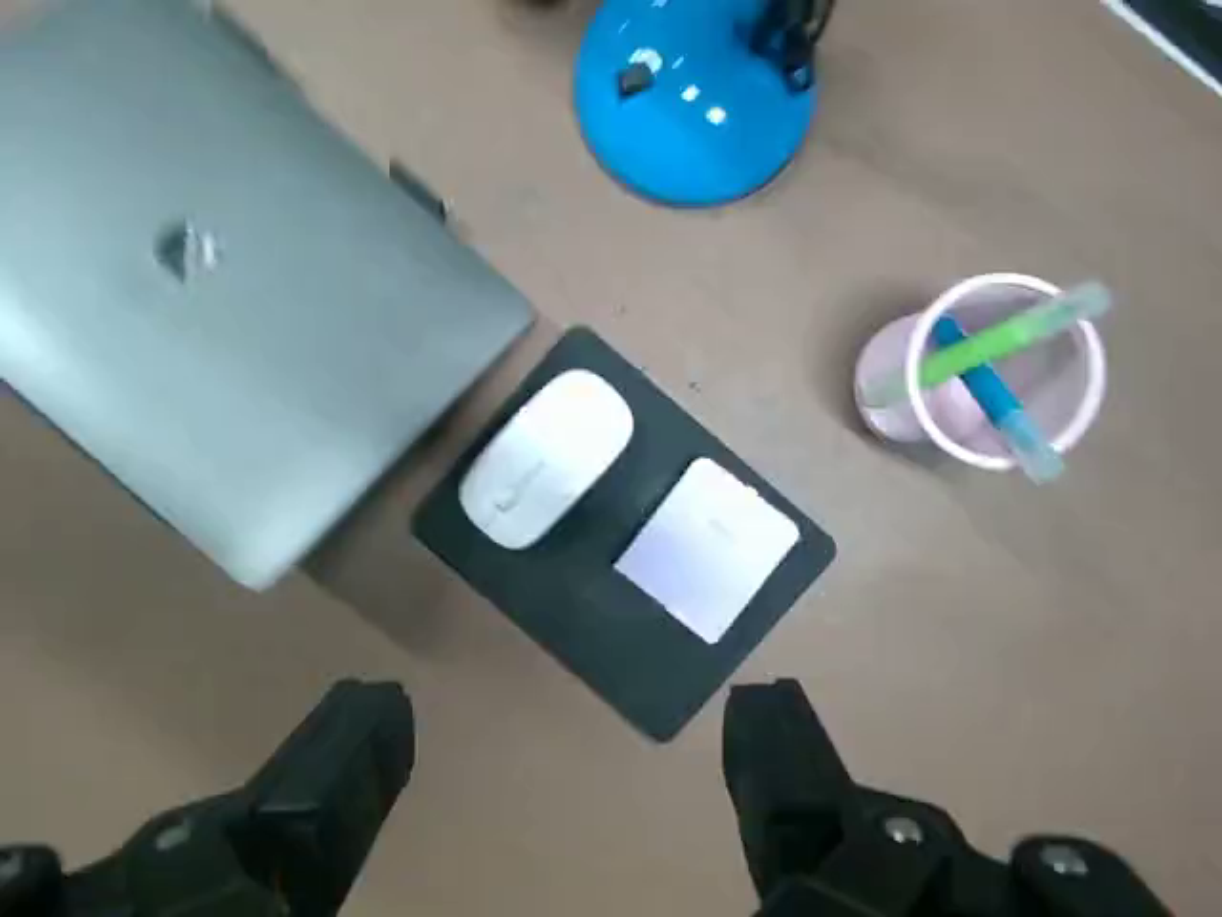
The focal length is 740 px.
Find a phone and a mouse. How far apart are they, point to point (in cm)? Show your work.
Phone: pixel (707, 545), depth: about 40.8 cm
Mouse: pixel (548, 461), depth: about 39.4 cm
Offset across the image: about 9.8 cm
Depth offset = 40.8 - 39.4 = 1.4 cm
Distance = sqrt(offset across the image^2 + depth offset^2) = sqrt(9.8^2 + 1.4^2) = 9.9 cm
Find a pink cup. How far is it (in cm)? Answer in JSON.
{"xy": [892, 379], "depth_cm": 35.1}
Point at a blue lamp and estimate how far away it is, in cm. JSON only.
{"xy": [688, 94], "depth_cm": 39.7}
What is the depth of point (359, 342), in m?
0.37
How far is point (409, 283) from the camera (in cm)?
37.8
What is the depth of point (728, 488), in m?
0.41
